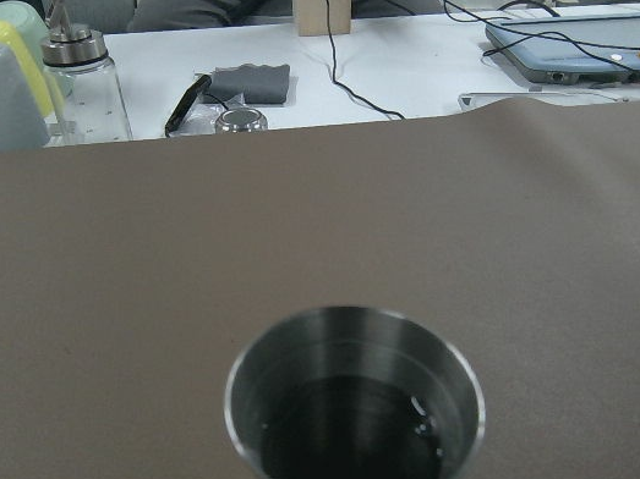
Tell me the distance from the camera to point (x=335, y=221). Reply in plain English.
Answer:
The camera depth at point (x=335, y=221) is 35.6 centimeters.
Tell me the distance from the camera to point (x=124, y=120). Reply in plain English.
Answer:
The camera depth at point (x=124, y=120) is 51.0 centimeters.
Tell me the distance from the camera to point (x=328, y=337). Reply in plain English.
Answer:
The camera depth at point (x=328, y=337) is 12.4 centimeters.
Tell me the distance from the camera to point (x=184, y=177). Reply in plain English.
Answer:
The camera depth at point (x=184, y=177) is 40.2 centimeters.
